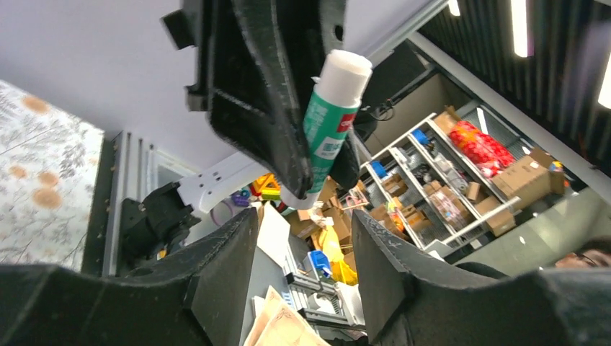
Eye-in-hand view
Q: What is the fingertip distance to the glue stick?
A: 4.9 cm
